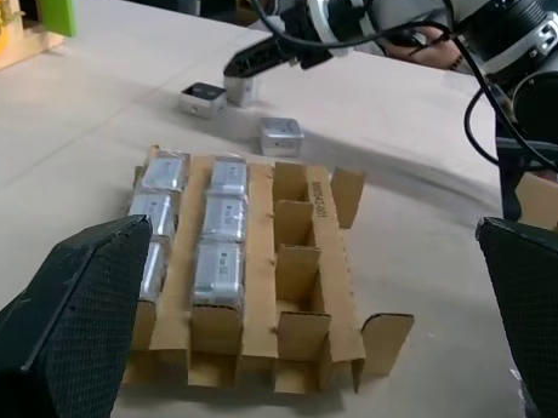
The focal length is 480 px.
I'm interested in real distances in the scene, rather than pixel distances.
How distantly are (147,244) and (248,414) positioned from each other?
160mm

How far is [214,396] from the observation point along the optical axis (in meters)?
0.237

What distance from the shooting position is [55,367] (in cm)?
6.1

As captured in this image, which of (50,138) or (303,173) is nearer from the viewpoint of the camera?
(303,173)

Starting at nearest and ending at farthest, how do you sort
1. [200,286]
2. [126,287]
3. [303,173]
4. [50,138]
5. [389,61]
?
[126,287], [200,286], [303,173], [50,138], [389,61]

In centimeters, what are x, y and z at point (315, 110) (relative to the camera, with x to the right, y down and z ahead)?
(4.2, -11.2, 54.5)

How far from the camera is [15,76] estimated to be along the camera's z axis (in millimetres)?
526

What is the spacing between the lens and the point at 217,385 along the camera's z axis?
0.240 metres

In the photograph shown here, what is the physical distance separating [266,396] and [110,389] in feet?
0.570

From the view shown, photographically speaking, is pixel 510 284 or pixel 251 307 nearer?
pixel 510 284

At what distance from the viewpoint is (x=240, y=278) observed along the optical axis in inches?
9.55

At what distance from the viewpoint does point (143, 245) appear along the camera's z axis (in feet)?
0.326

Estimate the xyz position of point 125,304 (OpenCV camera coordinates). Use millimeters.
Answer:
(-29, 18, 88)

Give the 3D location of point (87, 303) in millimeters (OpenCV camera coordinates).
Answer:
(-29, 14, 71)

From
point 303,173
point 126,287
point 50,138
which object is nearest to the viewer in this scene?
point 126,287

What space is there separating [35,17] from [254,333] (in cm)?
54.8

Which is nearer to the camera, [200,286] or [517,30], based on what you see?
[200,286]

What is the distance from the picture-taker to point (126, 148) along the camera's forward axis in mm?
427

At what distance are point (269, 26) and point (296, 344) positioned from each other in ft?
0.967

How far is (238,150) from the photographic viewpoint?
449mm

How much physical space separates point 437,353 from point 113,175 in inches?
10.87

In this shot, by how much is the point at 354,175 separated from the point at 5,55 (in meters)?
0.448

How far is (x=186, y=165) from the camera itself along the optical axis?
13.20 inches
